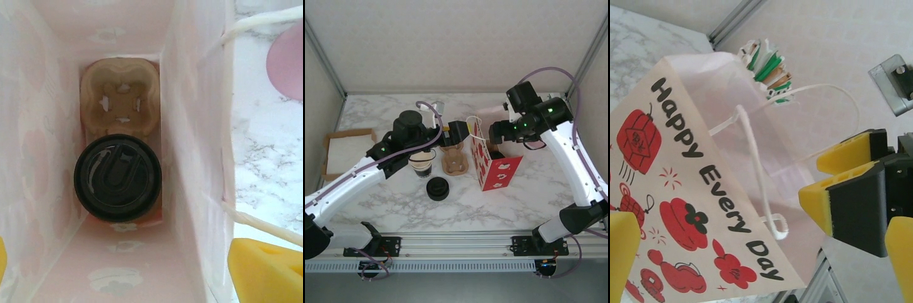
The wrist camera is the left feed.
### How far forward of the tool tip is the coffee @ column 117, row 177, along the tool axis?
roughly 5.4 in

